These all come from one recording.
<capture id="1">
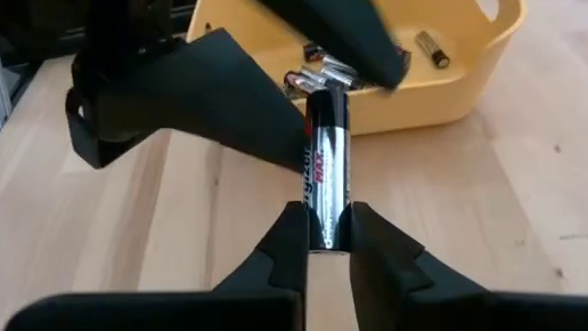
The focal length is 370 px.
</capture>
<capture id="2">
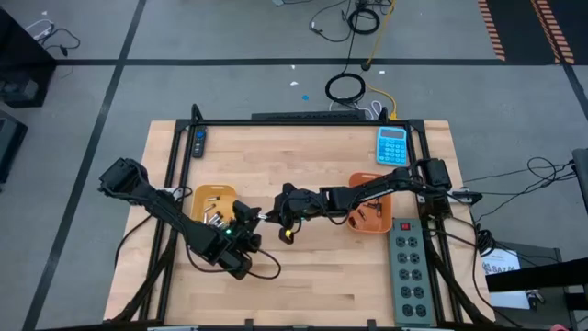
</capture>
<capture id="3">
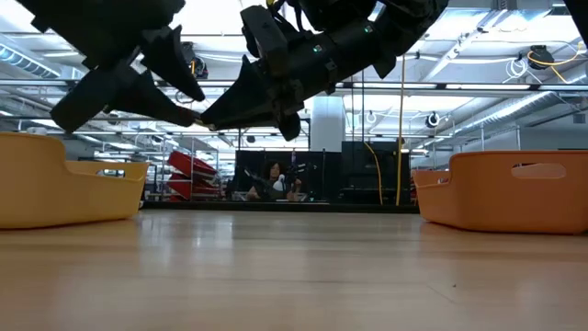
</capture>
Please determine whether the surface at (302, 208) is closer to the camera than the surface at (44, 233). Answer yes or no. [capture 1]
Yes.
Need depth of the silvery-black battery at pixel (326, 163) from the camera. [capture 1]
0.103m.
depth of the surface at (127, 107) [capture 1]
0.118m.
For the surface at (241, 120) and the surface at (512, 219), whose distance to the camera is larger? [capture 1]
The surface at (512, 219).
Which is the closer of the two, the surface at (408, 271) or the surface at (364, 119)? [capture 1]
The surface at (408, 271).
